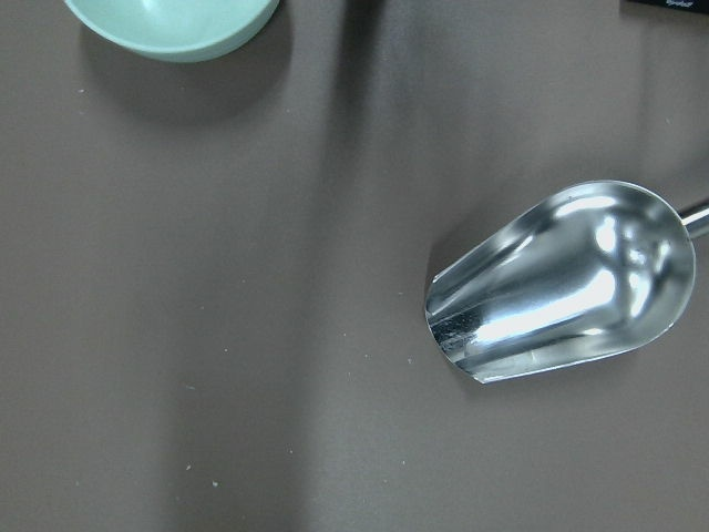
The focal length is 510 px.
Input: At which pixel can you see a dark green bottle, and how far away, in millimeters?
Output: I can't tell, because I don't see any dark green bottle.
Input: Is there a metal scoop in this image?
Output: Yes.
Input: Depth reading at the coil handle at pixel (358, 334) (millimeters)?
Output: This photo doesn't show any coil handle.
